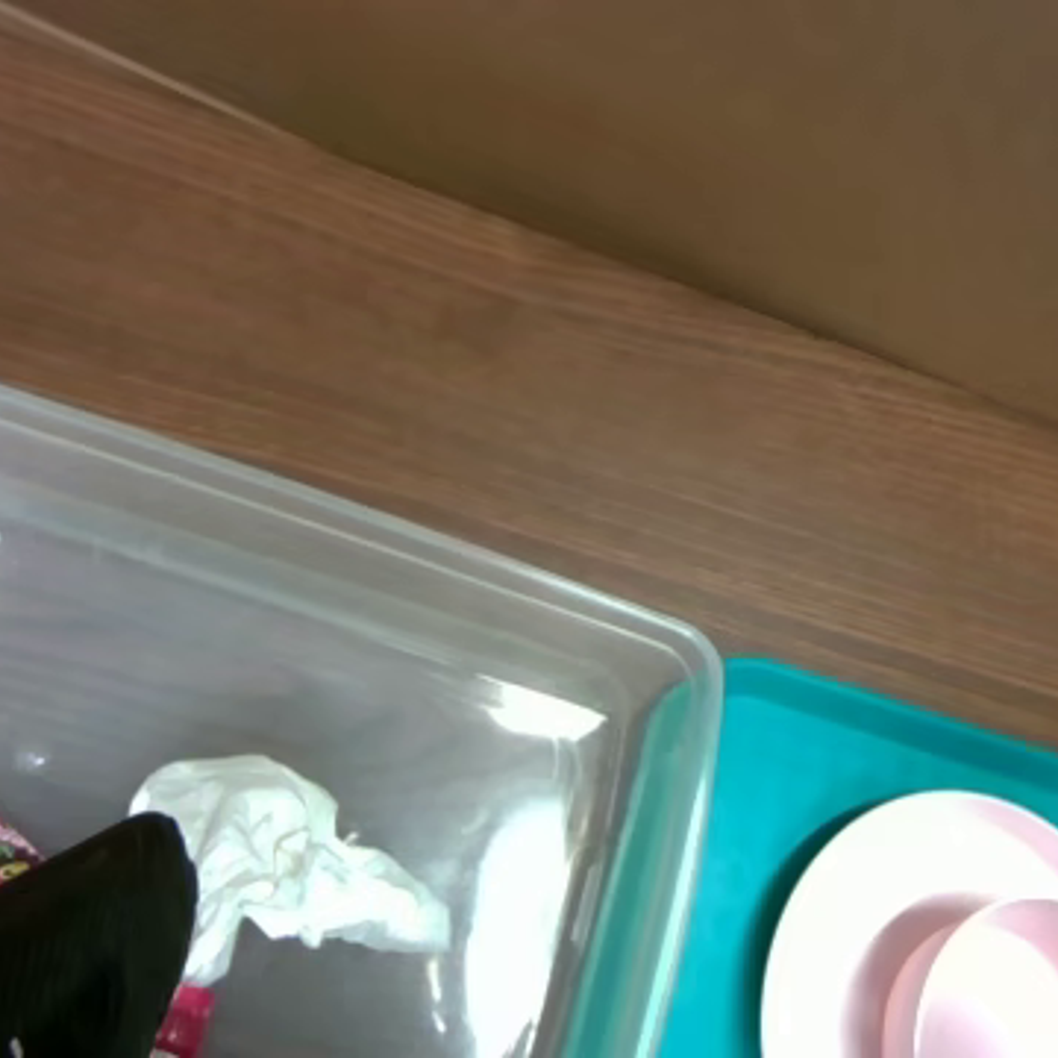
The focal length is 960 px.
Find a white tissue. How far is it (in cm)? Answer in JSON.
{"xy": [286, 877], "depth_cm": 30.7}
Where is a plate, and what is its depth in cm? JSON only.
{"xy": [947, 853], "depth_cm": 41.5}
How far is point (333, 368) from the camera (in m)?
0.431
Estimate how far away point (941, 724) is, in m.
0.431
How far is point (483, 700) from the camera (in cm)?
39.2
